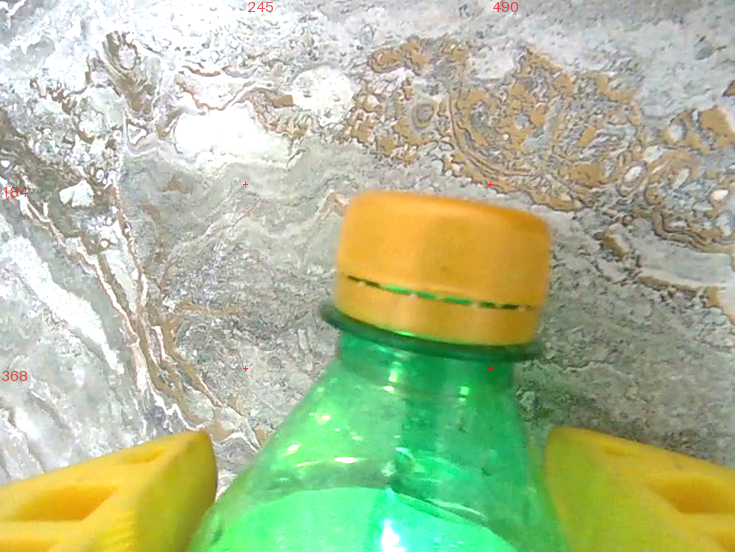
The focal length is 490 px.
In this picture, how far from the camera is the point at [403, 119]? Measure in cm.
10.4 centimeters

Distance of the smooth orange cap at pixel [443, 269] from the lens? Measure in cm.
6.3 centimeters

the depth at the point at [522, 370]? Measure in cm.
9.5 centimeters

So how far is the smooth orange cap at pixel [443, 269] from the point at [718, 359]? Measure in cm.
5.5 centimeters

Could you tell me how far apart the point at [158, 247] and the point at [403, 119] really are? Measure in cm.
8.0 centimeters

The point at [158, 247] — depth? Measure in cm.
13.9 centimeters

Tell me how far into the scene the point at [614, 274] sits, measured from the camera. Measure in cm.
8.7 centimeters

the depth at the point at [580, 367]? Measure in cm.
9.1 centimeters

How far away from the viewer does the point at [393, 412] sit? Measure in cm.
7.0 centimeters

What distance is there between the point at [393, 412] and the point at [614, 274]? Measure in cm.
4.9 centimeters

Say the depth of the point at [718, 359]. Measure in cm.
8.1 centimeters

